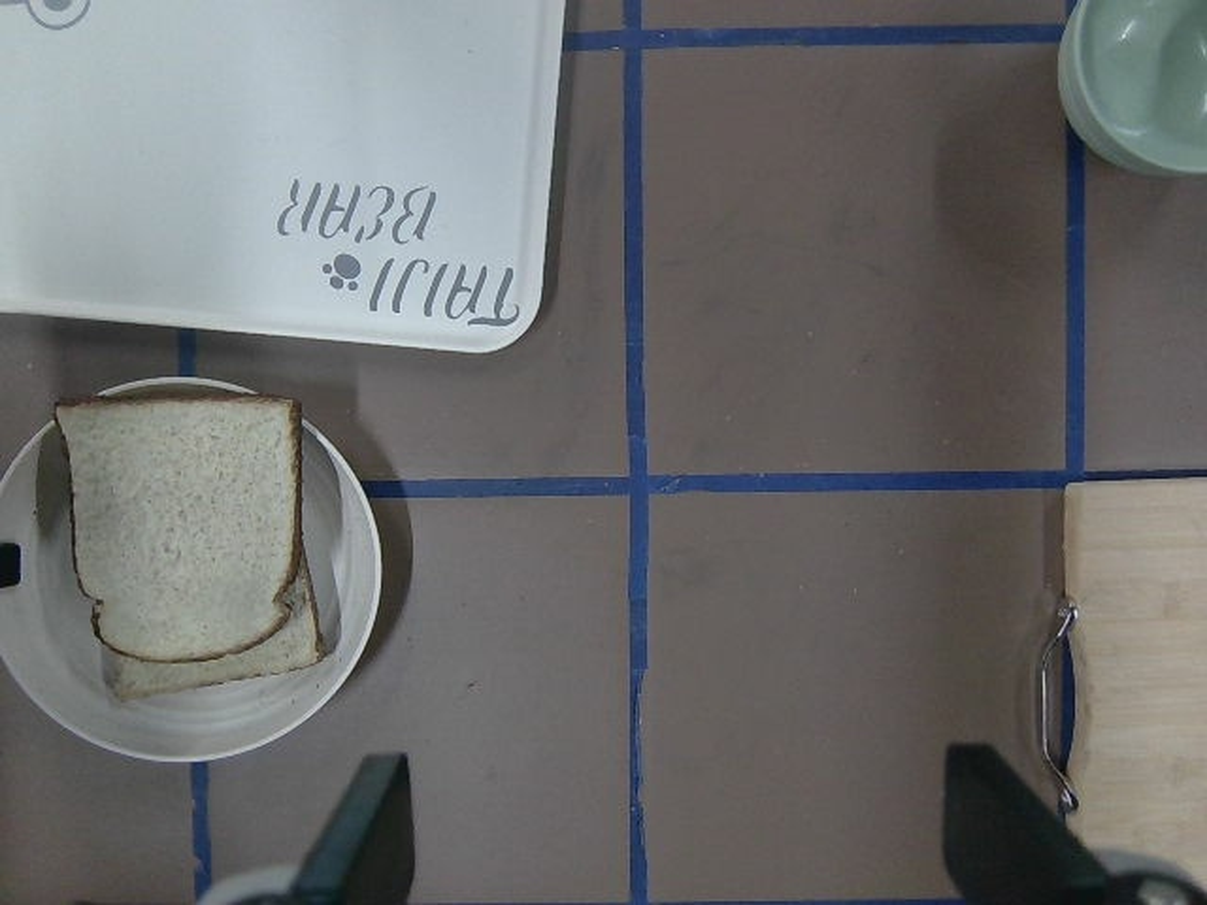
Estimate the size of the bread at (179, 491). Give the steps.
Real span ≈ 13.5 cm
Edge pixels: (177, 398), (184, 660)
Span in pixels = sqrt((184 - 177)^2 + (660 - 398)^2) = 262 px
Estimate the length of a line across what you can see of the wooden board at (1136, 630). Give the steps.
Real span ≈ 20.0 cm
Edge pixels: (1136, 481), (1136, 853)
Span in pixels = 853 - 481 = 372 px
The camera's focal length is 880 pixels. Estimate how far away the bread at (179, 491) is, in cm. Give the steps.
Distance = focal length * real span / span in pixels = 880 * 13.5 / 262 = 45.3 cm
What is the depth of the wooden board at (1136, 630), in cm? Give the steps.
Distance = focal length * real span / span in pixels = 880 * 20.0 / 372 = 47.3 cm
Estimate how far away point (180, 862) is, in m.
0.49
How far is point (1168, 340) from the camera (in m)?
0.47
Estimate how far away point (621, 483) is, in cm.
47.7
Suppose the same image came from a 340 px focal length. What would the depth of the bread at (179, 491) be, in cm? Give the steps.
Distance = focal length * real span / span in pixels = 340 * 13.5 / 262 = 17.5 cm
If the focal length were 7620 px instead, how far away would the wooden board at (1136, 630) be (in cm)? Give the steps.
Distance = focal length * real span / span in pixels = 7620 * 20.0 / 372 = 409.7 cm
